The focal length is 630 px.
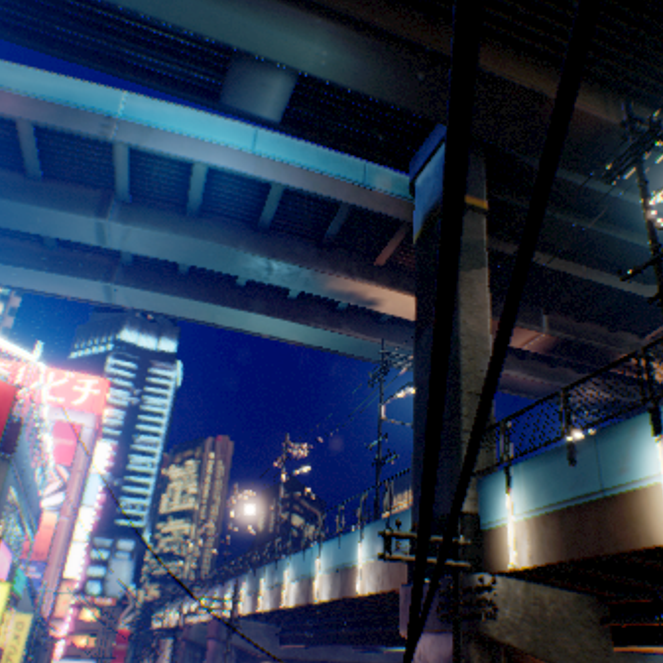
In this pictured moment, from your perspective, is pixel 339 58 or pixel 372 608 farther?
pixel 372 608

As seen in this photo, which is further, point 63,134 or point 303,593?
point 303,593

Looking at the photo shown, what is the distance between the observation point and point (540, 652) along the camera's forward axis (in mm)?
15422

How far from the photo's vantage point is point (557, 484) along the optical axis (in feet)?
47.1

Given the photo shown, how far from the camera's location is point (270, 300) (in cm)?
3414

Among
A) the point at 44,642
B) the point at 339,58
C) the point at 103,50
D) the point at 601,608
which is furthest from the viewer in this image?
the point at 44,642

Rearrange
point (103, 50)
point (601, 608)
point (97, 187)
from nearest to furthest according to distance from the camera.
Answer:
point (601, 608) < point (103, 50) < point (97, 187)

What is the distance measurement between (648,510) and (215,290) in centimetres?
2534

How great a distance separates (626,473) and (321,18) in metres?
15.3

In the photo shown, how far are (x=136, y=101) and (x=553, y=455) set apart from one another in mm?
21251

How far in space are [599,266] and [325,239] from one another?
12.7 meters

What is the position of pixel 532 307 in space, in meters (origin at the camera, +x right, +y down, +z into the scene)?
(10.90, -1.27, 33.48)

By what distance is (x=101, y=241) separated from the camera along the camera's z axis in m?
28.6

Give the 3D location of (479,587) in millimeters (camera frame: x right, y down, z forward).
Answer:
(2782, 4768, 11620)

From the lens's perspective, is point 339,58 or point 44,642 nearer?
point 339,58

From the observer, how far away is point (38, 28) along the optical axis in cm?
2243

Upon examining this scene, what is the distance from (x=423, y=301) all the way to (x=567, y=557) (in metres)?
10.8

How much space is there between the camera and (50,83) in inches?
997

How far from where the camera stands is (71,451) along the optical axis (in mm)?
64596

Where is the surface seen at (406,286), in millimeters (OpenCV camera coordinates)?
(3772, -2226, 30888)

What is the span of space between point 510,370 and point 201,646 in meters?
37.0

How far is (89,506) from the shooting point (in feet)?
215

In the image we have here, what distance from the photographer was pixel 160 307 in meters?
33.8
